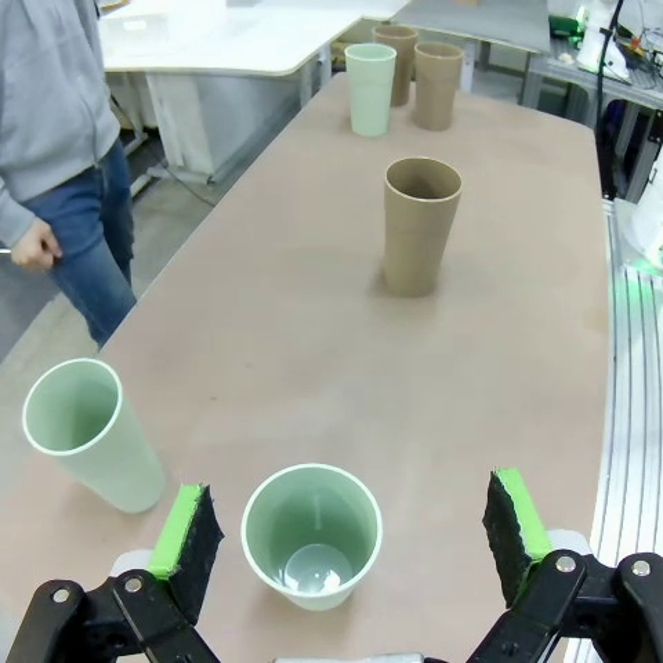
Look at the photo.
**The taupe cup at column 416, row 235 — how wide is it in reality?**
Somewhere near 2.8 inches.

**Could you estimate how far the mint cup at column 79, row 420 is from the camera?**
The camera is 16.4 inches from the mint cup at column 79, row 420.

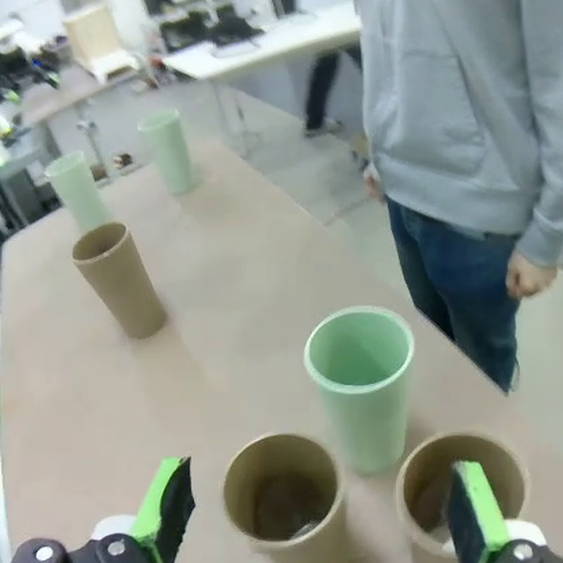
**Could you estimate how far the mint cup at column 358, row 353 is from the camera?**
The camera is 17.5 inches from the mint cup at column 358, row 353.

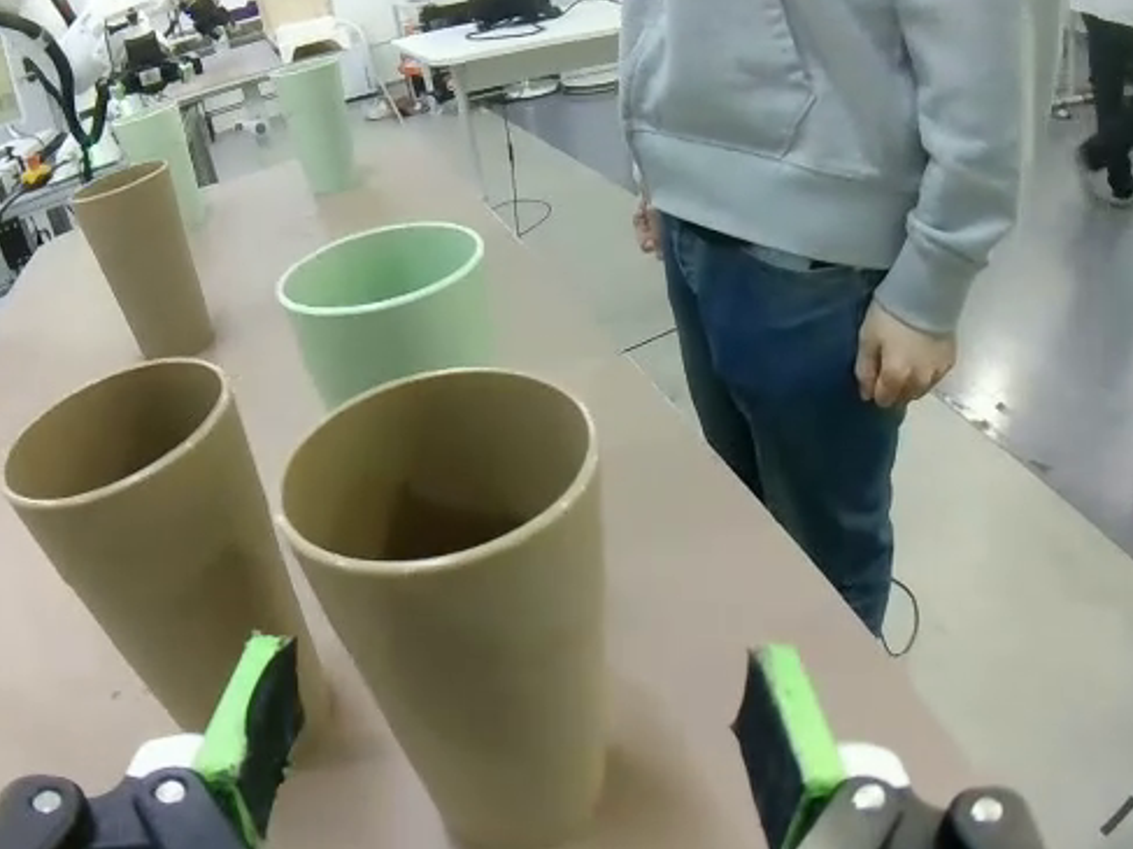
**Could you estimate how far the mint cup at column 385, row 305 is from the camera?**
The camera is 12.1 inches from the mint cup at column 385, row 305.

